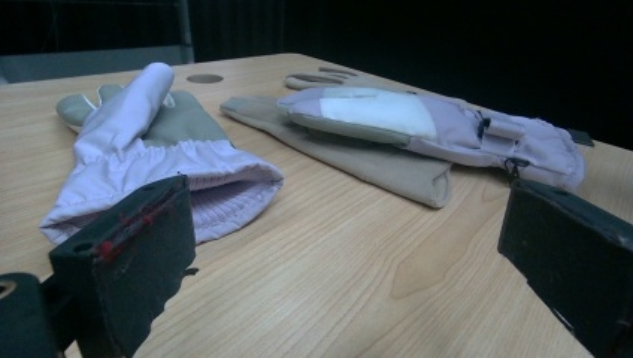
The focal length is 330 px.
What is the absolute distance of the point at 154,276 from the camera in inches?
2.77

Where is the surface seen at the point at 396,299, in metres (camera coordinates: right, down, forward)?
(0.040, 0.060, 0.161)

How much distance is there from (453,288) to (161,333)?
0.141 metres

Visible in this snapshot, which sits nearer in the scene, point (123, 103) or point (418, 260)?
point (418, 260)

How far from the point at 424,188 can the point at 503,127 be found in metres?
0.078

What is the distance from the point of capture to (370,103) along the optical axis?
26.6cm

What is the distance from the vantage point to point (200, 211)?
0.614ft

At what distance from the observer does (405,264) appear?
0.595 ft

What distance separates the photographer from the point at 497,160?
0.255 meters

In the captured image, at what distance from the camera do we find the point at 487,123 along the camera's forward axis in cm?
25.2

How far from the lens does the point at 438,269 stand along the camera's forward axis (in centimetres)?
18.0

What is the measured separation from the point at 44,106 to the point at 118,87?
0.080 meters

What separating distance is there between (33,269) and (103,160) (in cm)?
6.3

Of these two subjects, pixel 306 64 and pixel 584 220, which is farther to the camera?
pixel 306 64

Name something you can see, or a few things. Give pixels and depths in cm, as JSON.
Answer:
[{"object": "padded lilac glove", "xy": [417, 118], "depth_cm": 25.8}, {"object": "tan glove", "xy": [359, 157], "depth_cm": 27.2}]

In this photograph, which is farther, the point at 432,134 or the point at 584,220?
the point at 432,134

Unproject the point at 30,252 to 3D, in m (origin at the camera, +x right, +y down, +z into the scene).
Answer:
(-0.148, 0.038, 0.166)

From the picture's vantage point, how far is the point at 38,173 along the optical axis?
22.6 cm
